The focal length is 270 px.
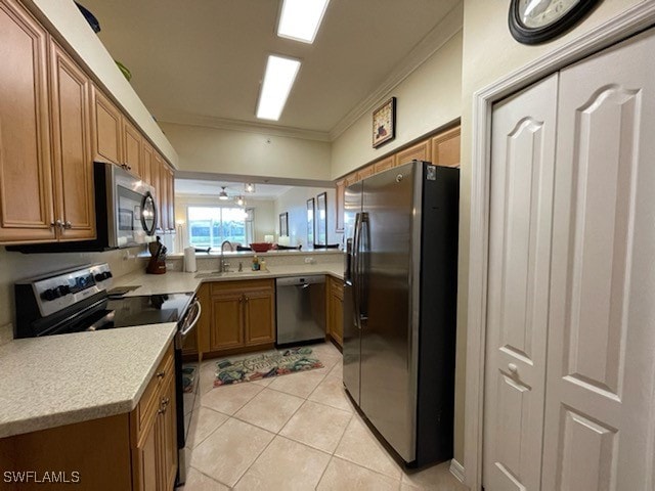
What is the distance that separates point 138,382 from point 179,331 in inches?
25.2

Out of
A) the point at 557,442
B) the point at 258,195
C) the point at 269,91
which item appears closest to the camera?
the point at 557,442

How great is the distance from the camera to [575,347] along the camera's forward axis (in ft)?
3.28

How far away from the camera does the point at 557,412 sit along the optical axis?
1.06 metres

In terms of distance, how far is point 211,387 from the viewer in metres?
2.37

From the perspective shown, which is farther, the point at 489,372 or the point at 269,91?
the point at 269,91

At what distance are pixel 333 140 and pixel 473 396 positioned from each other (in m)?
3.51

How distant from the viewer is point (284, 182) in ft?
13.4

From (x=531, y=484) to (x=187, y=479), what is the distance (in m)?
1.68

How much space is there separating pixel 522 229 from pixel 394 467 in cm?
148

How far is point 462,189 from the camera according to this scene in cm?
146

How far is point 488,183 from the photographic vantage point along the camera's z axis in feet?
4.33

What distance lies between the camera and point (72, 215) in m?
1.19

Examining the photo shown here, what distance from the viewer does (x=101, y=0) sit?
5.50 ft

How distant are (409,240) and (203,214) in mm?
8959

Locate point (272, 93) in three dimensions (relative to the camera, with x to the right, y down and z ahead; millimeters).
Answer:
(-565, -1569, 2811)

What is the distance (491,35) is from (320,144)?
9.46ft

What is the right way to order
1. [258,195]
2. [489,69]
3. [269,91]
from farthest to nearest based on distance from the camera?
[258,195]
[269,91]
[489,69]

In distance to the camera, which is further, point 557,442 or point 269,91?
point 269,91

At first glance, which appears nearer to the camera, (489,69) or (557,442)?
(557,442)

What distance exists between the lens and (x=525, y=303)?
1176 millimetres

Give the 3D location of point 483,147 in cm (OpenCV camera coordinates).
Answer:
(75, -47, 131)

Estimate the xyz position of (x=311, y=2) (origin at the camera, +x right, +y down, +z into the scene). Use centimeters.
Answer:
(-10, -150, 168)
